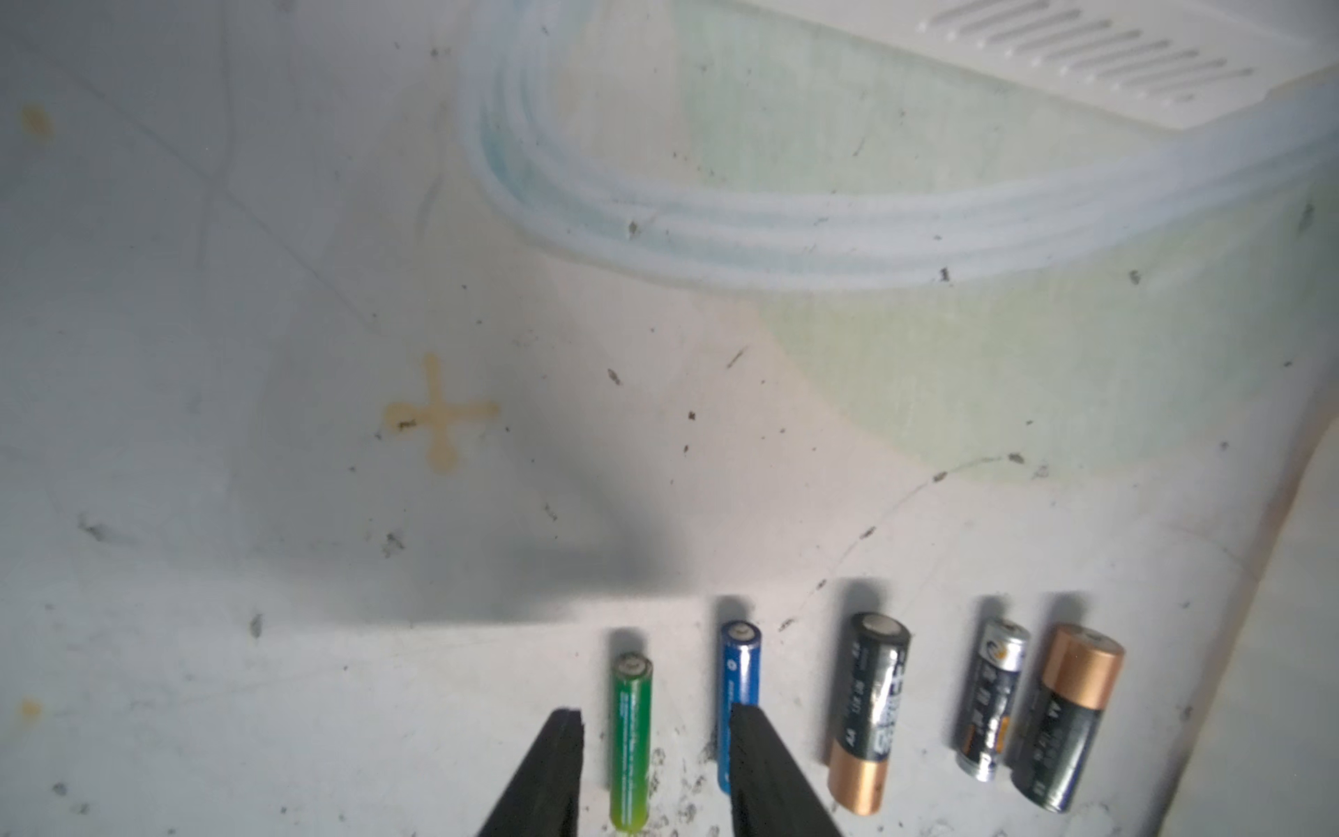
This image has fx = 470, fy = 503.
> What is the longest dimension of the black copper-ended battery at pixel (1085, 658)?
1.9 inches.
